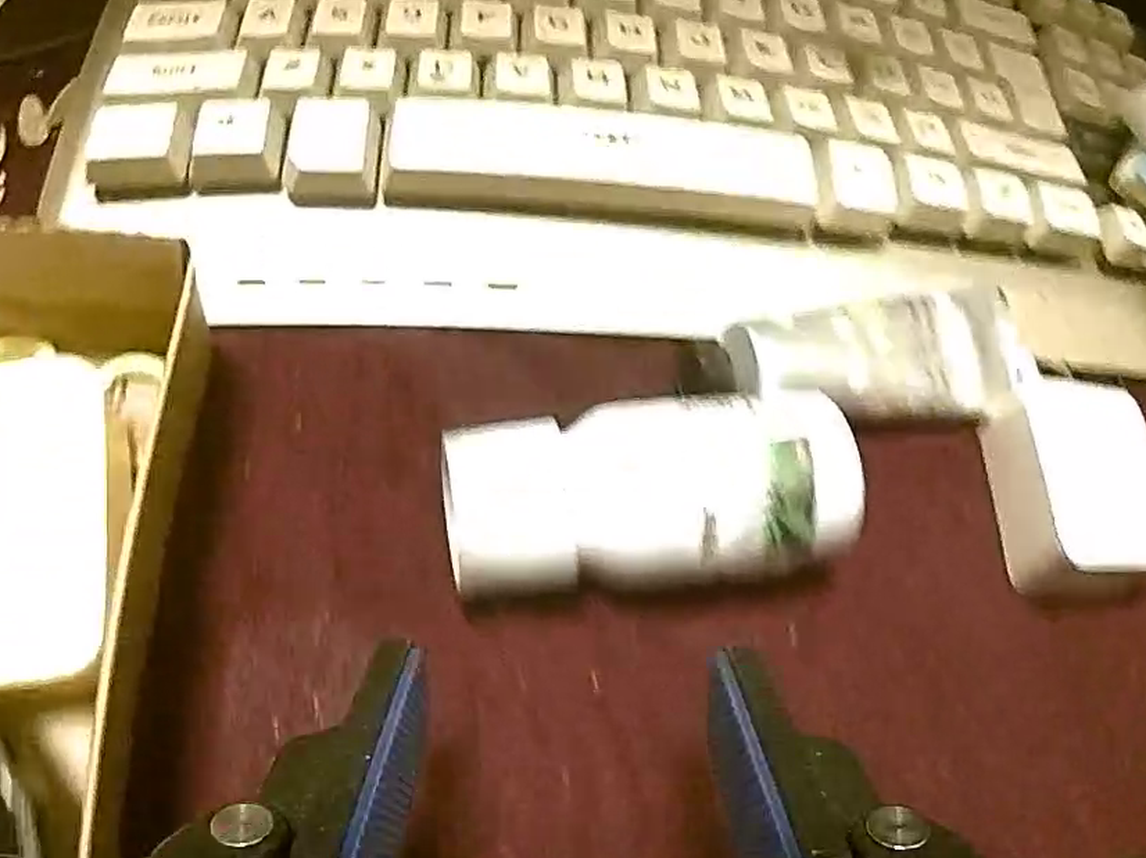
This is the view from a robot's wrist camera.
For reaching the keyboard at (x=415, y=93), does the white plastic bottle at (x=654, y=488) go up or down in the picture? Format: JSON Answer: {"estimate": "up"}
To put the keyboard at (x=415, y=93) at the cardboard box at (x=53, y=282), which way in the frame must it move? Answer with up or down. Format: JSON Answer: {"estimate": "down"}
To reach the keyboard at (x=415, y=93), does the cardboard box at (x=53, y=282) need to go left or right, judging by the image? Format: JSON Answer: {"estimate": "right"}
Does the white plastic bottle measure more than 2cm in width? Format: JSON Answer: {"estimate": true}
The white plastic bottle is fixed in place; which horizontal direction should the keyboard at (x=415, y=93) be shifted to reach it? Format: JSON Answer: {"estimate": "right"}
